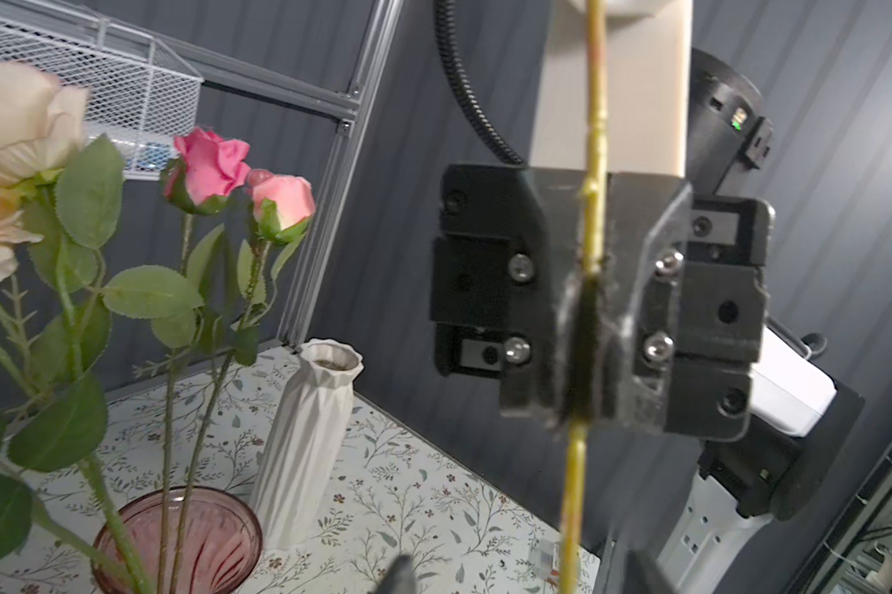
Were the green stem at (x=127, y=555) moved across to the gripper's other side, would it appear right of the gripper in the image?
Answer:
yes
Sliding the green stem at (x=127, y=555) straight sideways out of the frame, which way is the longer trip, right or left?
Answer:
right
